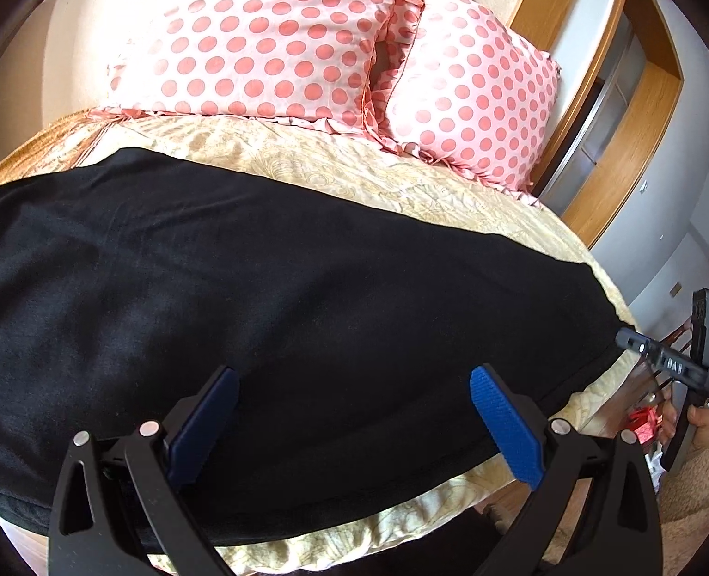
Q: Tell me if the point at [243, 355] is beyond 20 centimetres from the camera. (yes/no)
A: no
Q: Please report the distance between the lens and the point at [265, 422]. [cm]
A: around 10.1 centimetres
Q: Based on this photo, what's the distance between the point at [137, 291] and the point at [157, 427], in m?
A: around 0.087 metres
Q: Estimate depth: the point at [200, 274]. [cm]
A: around 13.8 centimetres
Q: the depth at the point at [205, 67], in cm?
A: around 27.1 centimetres
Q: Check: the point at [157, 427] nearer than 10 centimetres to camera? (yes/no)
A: yes
